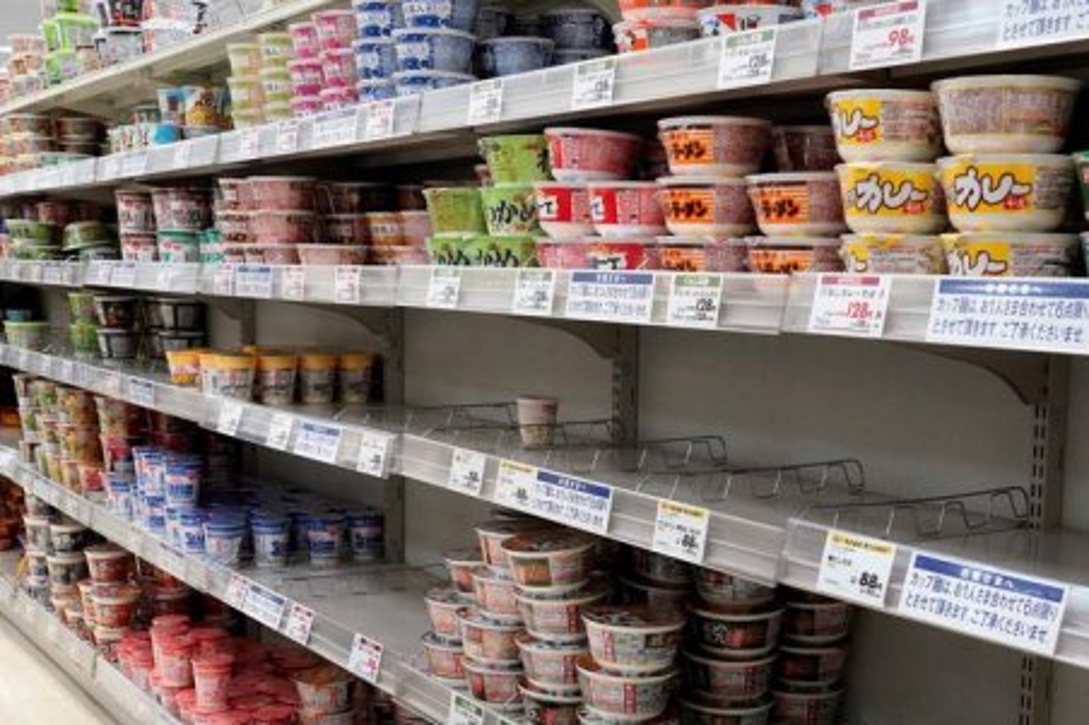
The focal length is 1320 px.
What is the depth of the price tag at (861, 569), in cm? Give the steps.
Edges: (819, 560), (892, 577)
Actual span ≈ 8.1 cm
Span in the image = √((892 − 819)² + (577 − 560)²) = 75 px
Depth = focal length × actual span ÷ span in the image = 1320 × 8.1 ÷ 75 = 142.6 cm
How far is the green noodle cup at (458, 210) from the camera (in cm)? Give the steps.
Edges: (426, 210), (484, 210)
Actual span ≈ 10.0 cm
Span in the image = 484 − 426 = 58 px
Depth = focal length × actual span ÷ span in the image = 1320 × 10.0 ÷ 58 = 227.6 cm
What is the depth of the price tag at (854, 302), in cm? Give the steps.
Edges: (810, 305), (889, 305)
Actual span ≈ 8.4 cm
Span in the image = 889 − 810 = 79 px
Depth = focal length × actual span ÷ span in the image = 1320 × 8.4 ÷ 79 = 140.4 cm
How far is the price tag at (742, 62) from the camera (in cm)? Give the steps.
Edges: (717, 57), (776, 57)
Actual span ≈ 6.8 cm
Span in the image = 776 − 717 = 59 px
Depth = focal length × actual span ÷ span in the image = 1320 × 6.8 ÷ 59 = 152.1 cm
